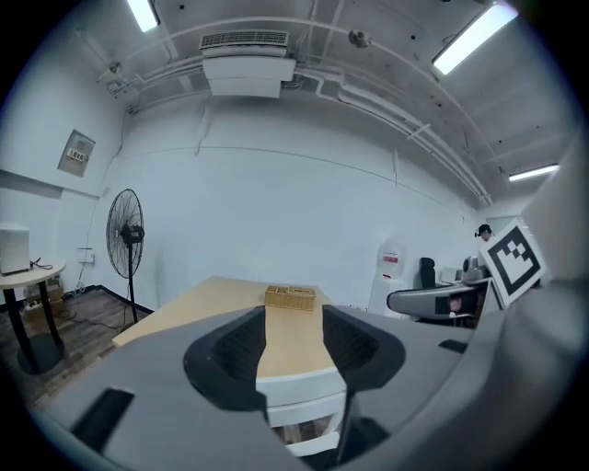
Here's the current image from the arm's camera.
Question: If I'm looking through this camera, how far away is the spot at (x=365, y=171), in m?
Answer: 1.61 meters

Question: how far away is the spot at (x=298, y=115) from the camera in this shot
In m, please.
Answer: 1.52 meters

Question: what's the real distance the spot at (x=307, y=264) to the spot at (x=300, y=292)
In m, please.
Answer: 0.63 meters

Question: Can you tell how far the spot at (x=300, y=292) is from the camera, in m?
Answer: 0.87 meters

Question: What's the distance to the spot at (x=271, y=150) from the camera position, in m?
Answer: 1.47 meters

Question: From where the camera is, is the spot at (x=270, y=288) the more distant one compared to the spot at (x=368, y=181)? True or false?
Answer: False

